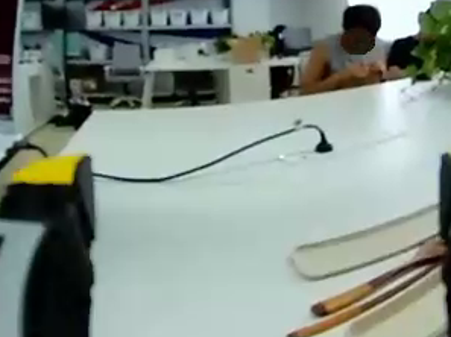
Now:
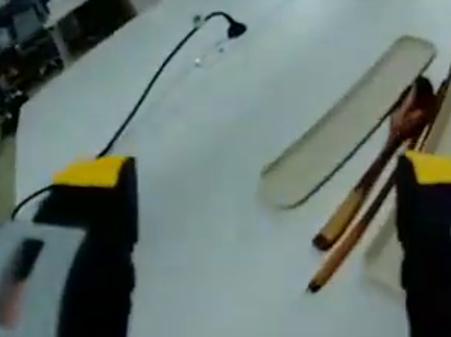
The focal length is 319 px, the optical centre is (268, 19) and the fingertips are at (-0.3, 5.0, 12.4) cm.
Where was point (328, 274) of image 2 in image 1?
[312, 333]
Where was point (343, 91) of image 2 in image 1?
[390, 219]
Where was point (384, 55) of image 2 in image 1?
[436, 204]
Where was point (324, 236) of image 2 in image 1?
[324, 305]
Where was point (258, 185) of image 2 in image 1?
[290, 255]
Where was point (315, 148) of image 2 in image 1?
[350, 246]
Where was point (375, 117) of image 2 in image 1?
[407, 244]
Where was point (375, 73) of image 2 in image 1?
[420, 215]
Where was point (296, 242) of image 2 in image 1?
[298, 303]
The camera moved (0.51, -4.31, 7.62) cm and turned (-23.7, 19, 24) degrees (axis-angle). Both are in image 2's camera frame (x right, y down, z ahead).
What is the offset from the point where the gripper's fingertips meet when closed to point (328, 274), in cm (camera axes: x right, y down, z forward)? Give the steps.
In image 1: (312, 333)
Lens distortion: too large to triangulate
Estimated depth ≈ 16.6 cm
Right of the camera ≈ 4.2 cm
Down from the camera ≈ 17.9 cm
Offset = (right, down, depth) - fingertips = (4.2, 17.9, 16.6) - (-0.3, 5.0, 12.4) = (4.5, 12.9, 4.2) cm
Between the fingers? no
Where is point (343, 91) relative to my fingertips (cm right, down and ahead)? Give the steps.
In image 1: (390, 219)
Lens distortion: too large to triangulate
Estimated depth ≈ 33.5 cm
Right of the camera ≈ 8.2 cm
Down from the camera ≈ 7.9 cm
Offset = (right, down, depth) - fingertips = (8.2, 7.9, 33.5) - (-0.3, 5.0, 12.4) = (8.5, 2.9, 21.1) cm
Between the fingers? no
